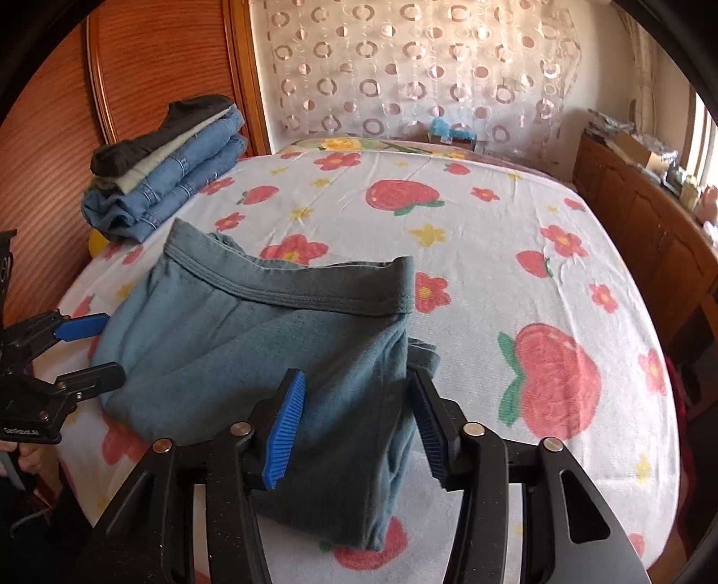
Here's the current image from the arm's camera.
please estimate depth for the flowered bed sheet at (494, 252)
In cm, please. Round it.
20 centimeters.

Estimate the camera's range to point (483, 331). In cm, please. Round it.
16 centimeters.

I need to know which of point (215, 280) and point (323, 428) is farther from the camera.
Point (215, 280).

